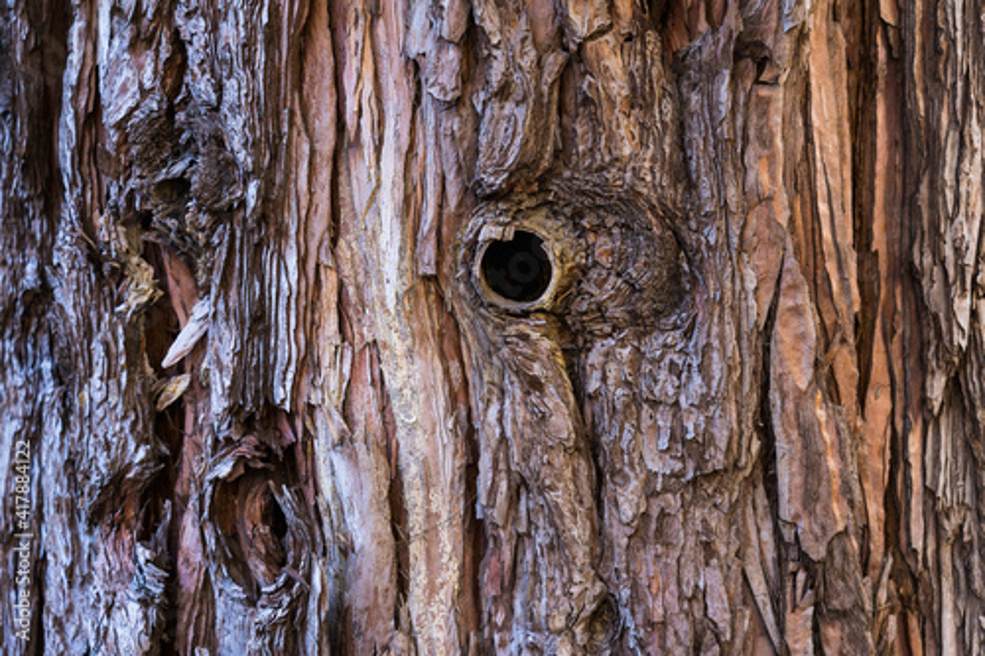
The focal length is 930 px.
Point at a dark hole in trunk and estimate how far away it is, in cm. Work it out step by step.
Pixel: (517, 268)
Opposite edges: (487, 247), (546, 290)
Size in pixels = √((546 − 487)² + (290 − 247)²) = 73 px
True size ≈ 4.5 cm
Distance from the camera = focal length × true size / size in pixels = 930 × 4.5 / 73 = 57.3 cm
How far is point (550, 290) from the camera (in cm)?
55.0
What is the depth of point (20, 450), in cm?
71.4
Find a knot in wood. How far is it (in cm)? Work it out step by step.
Pixel: (576, 261)
Opposite edges: (461, 249), (686, 270)
Size in pixels = √((686 − 461)² + (270 − 249)²) = 226 px
True size ≈ 13.5 cm
Distance from the camera = focal length × true size / size in pixels = 930 × 13.5 / 226 = 55.6 cm
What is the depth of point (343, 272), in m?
0.597
